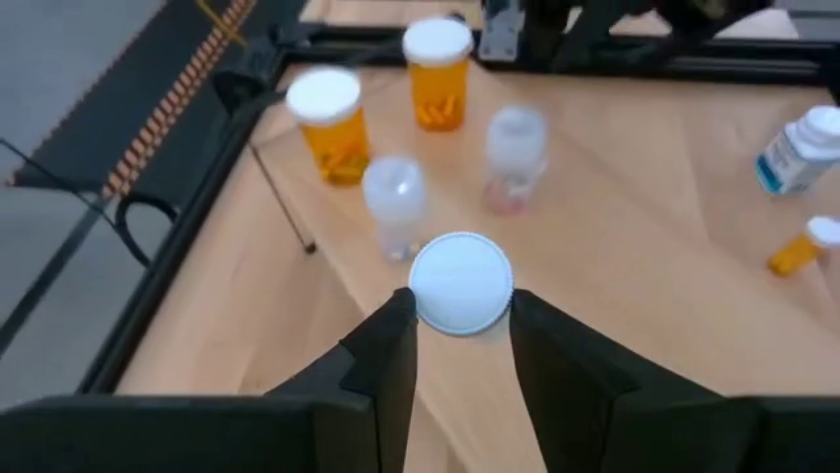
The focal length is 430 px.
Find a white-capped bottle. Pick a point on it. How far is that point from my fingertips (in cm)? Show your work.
Where the fingertips would meet: pixel (462, 314), depth ≈ 11.0 cm
White-capped bottle: pixel (391, 181), depth ≈ 21.7 cm
Forward = object depth − fingertip depth = 21.7 − 11.0 = 10.7 cm
Right of the fingertips ≈ -2.6 cm
Down from the fingertips ≈ -4.9 cm
Straight-line distance = √(forward² + right² + down²) = √(10.7² + (-2.6)² + (-4.9)²) = 12.1 cm
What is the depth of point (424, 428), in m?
0.34
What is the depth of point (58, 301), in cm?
141.6
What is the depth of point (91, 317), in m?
1.37
